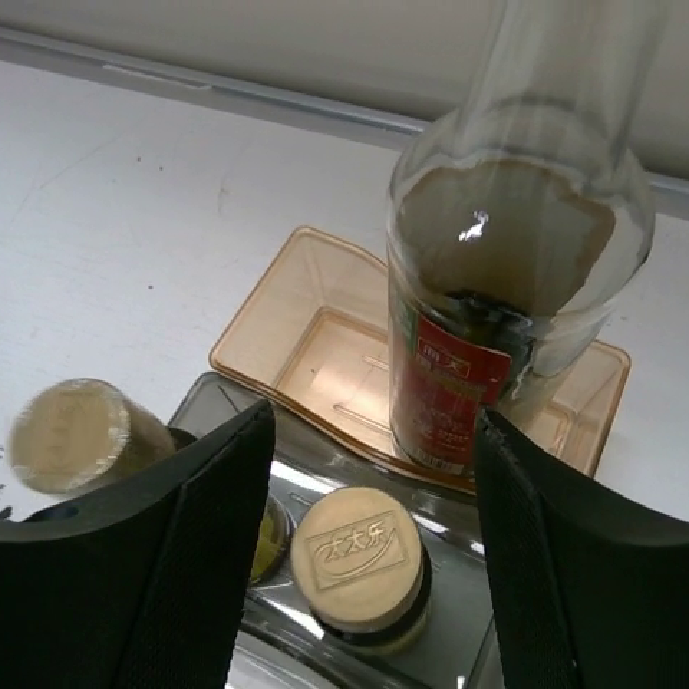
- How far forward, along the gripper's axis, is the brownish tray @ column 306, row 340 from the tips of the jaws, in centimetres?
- 11.8 centimetres
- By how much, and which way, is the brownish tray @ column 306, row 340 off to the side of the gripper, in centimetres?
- 4.3 centimetres to the left
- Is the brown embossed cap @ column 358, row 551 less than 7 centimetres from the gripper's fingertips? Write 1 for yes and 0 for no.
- 1
